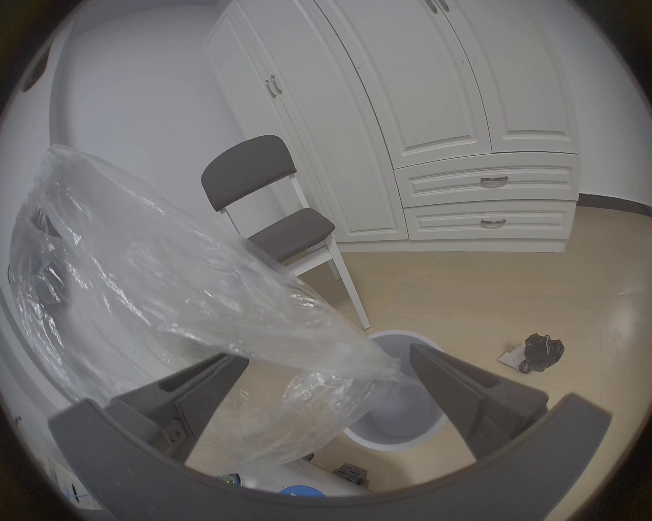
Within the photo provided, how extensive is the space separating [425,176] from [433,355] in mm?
756

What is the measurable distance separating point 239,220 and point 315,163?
2.218 feet

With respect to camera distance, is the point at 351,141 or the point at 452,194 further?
the point at 351,141

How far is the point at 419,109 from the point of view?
464mm

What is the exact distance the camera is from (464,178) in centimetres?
52.9

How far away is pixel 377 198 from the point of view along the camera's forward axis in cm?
80.5

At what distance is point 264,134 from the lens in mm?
854

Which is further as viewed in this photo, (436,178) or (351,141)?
(351,141)

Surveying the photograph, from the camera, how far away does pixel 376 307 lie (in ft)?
2.34

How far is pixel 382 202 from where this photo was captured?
0.80 metres

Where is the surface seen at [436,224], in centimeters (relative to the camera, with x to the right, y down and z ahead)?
(50.6, -17.0, 72.1)

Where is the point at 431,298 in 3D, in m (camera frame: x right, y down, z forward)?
(0.415, 0.147, 0.625)

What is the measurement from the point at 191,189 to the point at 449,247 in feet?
4.89

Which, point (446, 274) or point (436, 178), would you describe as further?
point (446, 274)

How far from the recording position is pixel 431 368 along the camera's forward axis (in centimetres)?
6.7

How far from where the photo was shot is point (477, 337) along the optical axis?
42.1 centimetres

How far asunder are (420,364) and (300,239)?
0.38 m

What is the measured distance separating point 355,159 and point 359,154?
0.03 meters

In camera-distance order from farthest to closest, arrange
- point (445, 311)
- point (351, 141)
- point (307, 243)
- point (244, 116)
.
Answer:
point (244, 116)
point (351, 141)
point (445, 311)
point (307, 243)

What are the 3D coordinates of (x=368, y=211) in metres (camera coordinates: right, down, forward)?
(0.217, -0.257, 0.876)

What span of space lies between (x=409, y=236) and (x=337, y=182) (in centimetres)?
46.0

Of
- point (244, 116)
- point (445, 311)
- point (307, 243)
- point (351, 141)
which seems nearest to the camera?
point (307, 243)

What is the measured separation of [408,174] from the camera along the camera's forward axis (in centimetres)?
65.1
